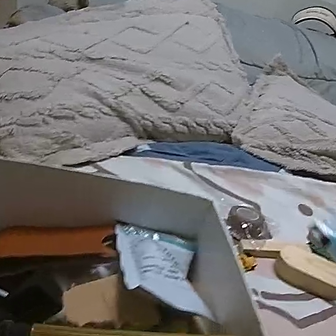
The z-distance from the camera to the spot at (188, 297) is 22.1cm.
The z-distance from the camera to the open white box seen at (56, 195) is 26.8cm.
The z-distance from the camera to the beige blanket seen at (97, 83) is 56.1cm.
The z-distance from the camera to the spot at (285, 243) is 43.5cm.
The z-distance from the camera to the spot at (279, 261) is 39.6cm.
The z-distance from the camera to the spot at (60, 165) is 46.4cm.
